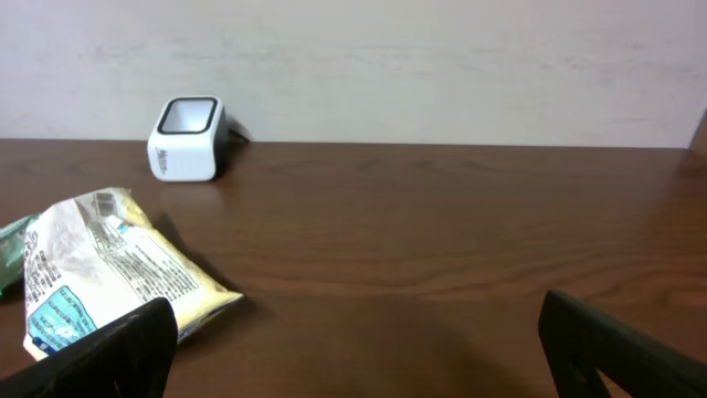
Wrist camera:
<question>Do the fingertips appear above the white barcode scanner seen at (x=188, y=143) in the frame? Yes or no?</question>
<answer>no</answer>
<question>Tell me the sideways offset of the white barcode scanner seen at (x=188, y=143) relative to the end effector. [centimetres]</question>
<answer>left: 21.5</answer>
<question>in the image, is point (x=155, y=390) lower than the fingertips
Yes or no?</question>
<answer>yes</answer>
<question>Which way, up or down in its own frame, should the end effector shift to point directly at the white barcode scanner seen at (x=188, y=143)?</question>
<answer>down</answer>
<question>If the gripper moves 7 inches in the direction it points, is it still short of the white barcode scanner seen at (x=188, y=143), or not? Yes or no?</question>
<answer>yes</answer>
